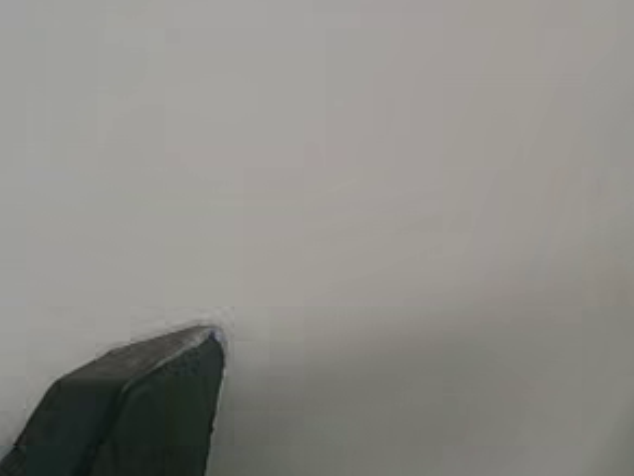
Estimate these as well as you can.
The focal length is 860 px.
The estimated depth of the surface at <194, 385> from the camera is 9.2 cm.
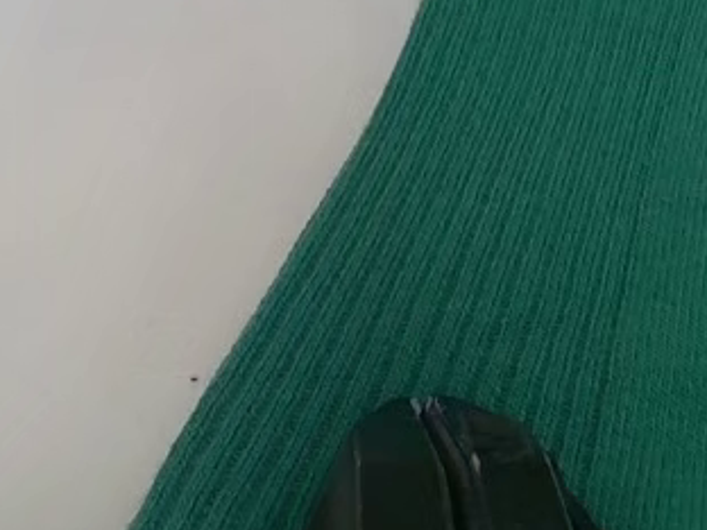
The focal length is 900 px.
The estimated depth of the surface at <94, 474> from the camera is 10.6 cm.
